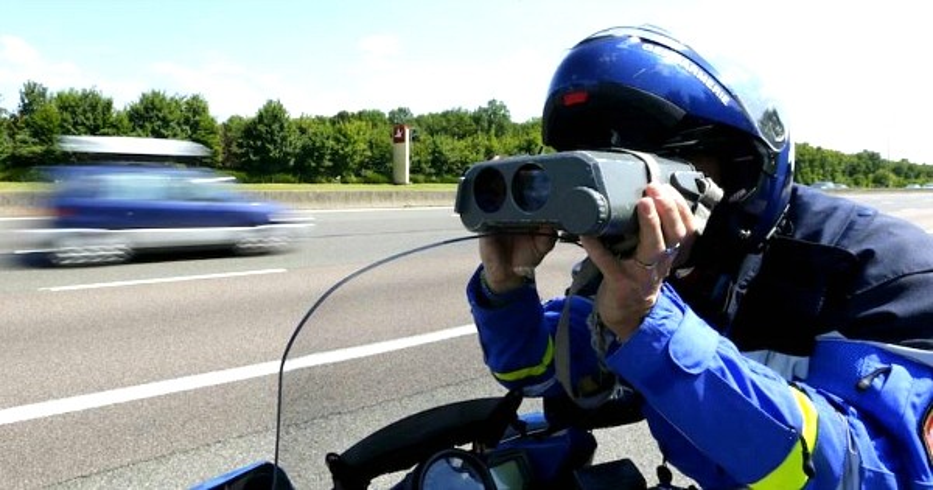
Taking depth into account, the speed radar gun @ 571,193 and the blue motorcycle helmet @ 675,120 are 0.24 m apart.
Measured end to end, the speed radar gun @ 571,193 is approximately 0.27 m.
